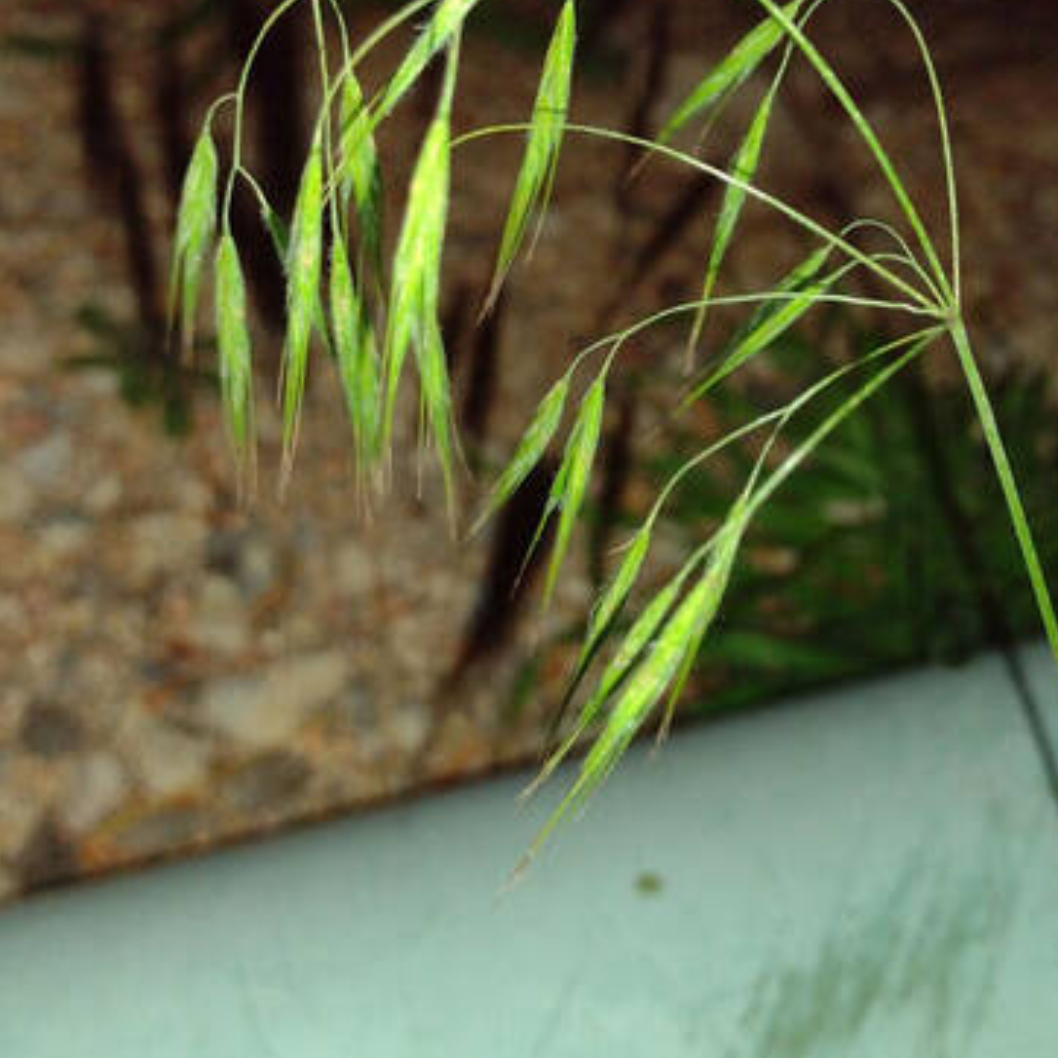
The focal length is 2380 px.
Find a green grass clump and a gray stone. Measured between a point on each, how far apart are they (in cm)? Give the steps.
Green grass clump: pixel (922, 521), depth ≈ 50.2 cm
Gray stone: pixel (273, 697), depth ≈ 49.0 cm
Gap in the image plane ≈ 14.0 cm
Depth gap = 50.2 − 49.0 = 1.2 cm
Total distance = √(gap in the image plane² + depth gap²) = √(14.0² + 1.2²) = 14.1 cm
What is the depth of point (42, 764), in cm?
47.2
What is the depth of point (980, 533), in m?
0.508
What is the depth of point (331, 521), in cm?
51.9
